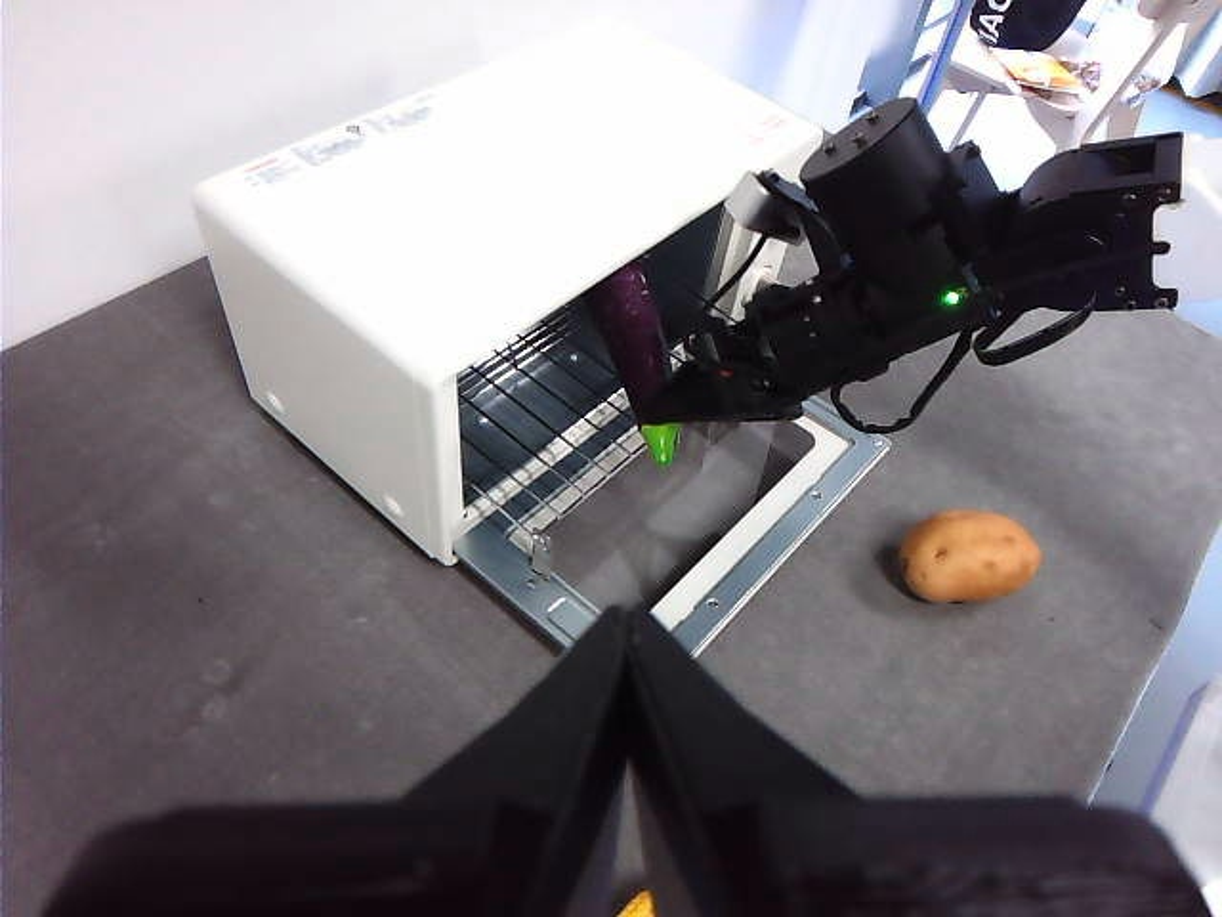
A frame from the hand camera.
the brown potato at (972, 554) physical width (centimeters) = 6
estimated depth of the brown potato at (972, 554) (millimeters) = 579
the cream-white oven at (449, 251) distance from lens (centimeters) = 47
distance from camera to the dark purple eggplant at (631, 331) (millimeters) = 549
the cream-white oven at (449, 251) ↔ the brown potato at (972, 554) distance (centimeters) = 39
